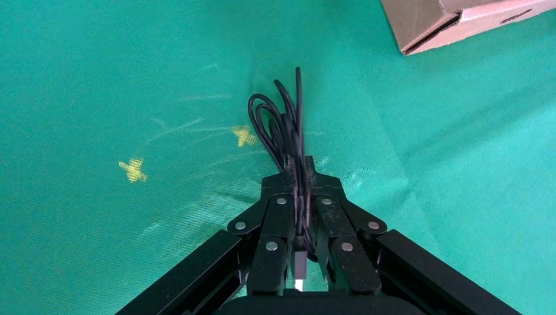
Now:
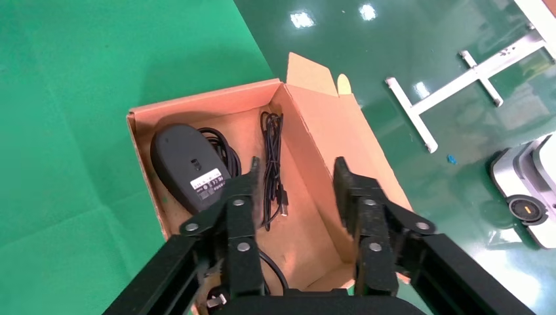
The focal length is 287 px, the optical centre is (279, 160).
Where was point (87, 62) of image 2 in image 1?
out of view
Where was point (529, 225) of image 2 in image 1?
out of view
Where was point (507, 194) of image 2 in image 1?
out of view
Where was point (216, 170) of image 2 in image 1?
out of view
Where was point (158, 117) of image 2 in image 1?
out of view
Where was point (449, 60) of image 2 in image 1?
out of view
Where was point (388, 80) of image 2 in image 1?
out of view
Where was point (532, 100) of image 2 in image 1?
out of view
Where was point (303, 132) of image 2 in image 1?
out of view
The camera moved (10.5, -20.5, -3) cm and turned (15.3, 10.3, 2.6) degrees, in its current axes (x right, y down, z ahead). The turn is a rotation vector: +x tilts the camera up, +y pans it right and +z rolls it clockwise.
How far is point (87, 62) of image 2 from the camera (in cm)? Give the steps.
Same point in image 1: out of view, so can't triangulate
Estimated depth ≈ 31.8 cm
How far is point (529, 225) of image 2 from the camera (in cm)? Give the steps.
Same point in image 1: out of view, so can't triangulate
Estimated depth ≈ 157.6 cm
